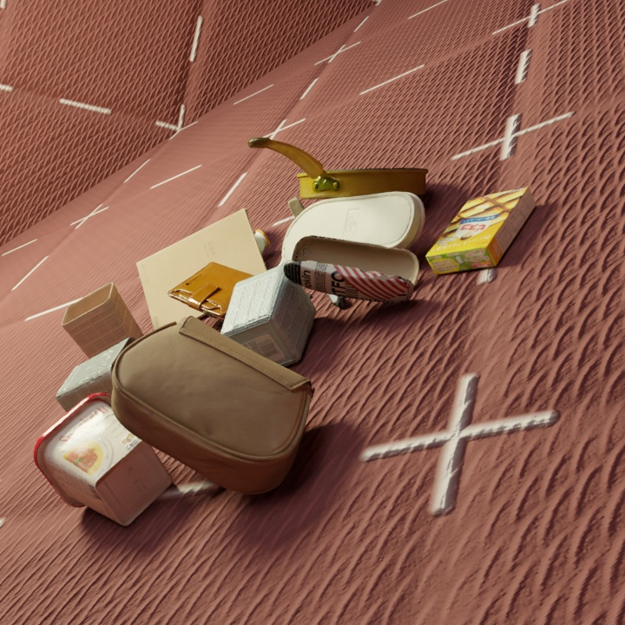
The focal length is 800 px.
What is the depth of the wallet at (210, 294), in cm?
120.9
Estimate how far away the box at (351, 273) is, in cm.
98.7
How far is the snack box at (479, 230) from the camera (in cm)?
99.1
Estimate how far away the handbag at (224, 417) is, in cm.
82.0
